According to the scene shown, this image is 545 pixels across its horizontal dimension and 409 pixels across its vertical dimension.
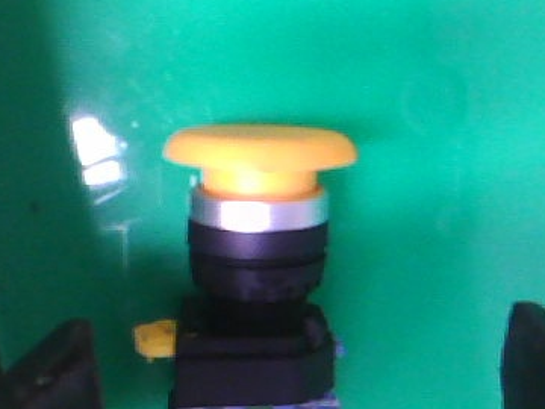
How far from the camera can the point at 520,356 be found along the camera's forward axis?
10.9 centimetres

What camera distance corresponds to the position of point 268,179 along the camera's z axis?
0.132 meters

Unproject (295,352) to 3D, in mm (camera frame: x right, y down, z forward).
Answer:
(4, 26, 133)

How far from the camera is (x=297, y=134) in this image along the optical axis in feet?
0.465

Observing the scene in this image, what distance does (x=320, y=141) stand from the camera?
0.136 m

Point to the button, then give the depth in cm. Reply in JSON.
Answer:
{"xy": [258, 335], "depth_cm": 13.3}

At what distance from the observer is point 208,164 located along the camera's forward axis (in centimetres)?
13.3

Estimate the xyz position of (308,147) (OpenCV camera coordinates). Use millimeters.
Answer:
(6, -10, 132)

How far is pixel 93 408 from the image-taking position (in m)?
0.113

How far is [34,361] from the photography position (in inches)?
3.98

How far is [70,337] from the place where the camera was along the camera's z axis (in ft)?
0.352
